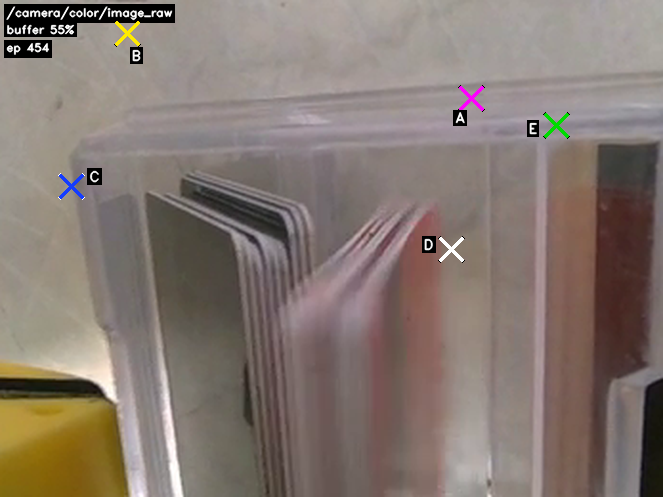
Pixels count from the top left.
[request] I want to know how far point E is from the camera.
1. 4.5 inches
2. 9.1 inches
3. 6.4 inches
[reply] 1.
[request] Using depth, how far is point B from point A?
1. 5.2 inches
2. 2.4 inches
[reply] 2.
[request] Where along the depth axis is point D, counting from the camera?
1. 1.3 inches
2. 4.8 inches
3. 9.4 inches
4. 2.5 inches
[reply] 2.
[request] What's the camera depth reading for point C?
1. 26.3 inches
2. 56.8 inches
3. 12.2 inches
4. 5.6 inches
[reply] 4.
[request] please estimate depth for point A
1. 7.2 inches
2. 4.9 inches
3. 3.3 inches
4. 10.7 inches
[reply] 2.
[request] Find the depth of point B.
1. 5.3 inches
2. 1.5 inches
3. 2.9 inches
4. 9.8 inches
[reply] 1.
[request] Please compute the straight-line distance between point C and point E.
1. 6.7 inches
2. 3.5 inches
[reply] 2.
